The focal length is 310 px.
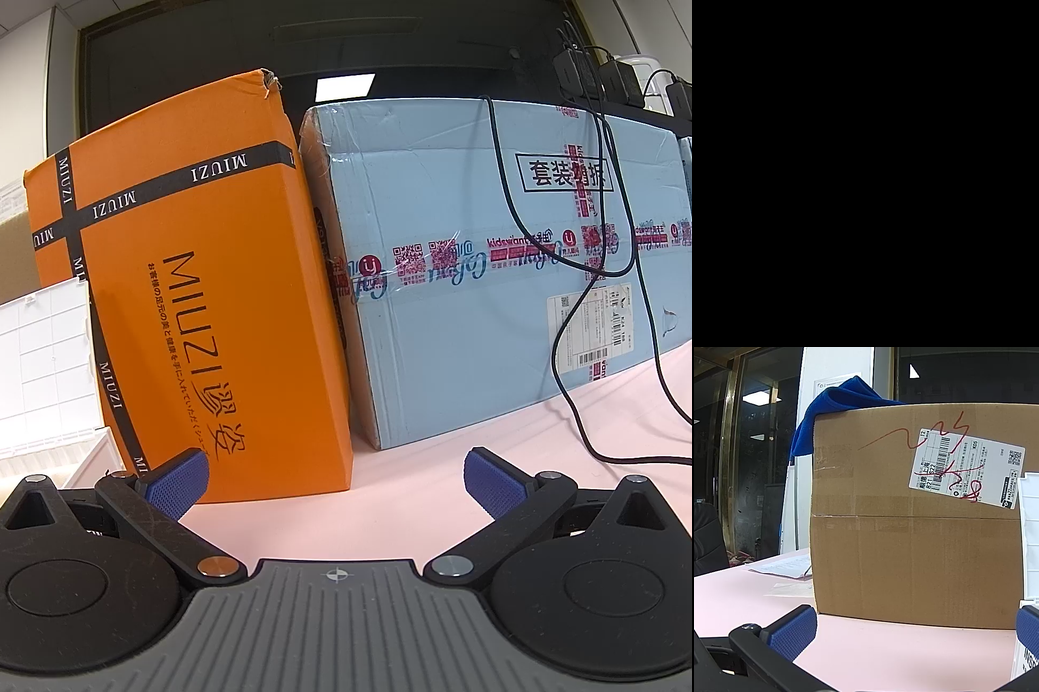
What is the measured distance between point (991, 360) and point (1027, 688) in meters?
3.99

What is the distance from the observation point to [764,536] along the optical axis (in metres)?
2.47

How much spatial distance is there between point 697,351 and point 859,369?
1.74 meters

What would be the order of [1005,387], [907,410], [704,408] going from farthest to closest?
[1005,387] → [704,408] → [907,410]

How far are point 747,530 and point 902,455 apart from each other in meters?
2.69

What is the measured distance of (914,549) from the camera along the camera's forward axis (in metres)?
0.38

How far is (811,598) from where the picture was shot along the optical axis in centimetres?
50.9

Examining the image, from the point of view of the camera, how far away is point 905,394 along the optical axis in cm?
355.5

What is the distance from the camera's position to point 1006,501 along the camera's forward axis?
33.0 centimetres

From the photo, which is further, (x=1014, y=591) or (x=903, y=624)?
(x=903, y=624)

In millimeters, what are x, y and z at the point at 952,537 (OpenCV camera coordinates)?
(101, 21, 357)

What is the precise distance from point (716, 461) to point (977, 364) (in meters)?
3.12

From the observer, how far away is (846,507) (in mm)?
403

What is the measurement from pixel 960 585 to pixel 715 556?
6.250 feet

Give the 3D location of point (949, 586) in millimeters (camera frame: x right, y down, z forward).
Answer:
(100, 83, 365)

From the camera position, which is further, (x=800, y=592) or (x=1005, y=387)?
(x=1005, y=387)

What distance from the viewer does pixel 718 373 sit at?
267.2 cm

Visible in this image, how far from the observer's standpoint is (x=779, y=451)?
10.187 feet

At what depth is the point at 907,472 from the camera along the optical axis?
37.3 centimetres

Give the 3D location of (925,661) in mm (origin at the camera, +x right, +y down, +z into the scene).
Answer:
(57, 148, 293)

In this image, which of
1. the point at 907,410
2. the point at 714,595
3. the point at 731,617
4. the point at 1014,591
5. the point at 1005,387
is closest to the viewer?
the point at 1014,591

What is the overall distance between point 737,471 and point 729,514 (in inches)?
16.22

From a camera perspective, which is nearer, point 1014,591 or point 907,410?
point 1014,591
